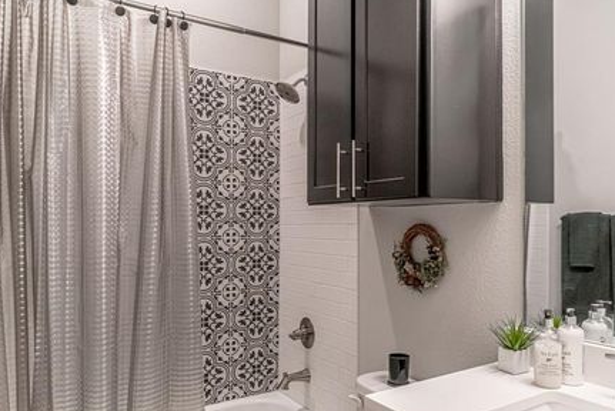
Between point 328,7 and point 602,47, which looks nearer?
point 602,47

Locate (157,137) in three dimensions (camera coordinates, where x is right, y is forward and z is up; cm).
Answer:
(-53, 186, 25)

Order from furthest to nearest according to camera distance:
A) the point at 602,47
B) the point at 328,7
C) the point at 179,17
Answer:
the point at 179,17, the point at 328,7, the point at 602,47

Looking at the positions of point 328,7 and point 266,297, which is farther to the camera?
point 266,297

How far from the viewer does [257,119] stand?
8.76ft

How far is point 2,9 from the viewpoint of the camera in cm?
168

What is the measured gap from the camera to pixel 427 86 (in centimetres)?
124

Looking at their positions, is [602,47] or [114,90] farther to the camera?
[114,90]

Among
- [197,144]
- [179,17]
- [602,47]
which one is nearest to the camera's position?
[602,47]

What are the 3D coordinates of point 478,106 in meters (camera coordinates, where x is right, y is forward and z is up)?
(0.48, 1.35, 0.28)

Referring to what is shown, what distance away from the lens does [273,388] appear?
2.72 meters

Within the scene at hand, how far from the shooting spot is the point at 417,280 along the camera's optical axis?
171cm

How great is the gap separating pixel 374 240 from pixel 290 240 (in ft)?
2.50

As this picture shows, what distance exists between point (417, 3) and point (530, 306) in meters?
0.87

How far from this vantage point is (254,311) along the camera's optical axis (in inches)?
105

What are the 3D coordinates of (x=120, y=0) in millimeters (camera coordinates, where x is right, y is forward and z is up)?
(-664, 1861, 740)

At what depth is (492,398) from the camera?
3.53 ft

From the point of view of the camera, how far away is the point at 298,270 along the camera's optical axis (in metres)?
2.57

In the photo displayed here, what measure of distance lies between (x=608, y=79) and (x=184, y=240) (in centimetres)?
145

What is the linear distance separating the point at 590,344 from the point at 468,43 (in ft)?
2.76

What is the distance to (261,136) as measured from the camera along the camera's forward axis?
2690 millimetres

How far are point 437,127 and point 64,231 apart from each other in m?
1.23

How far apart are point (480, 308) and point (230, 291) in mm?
1432
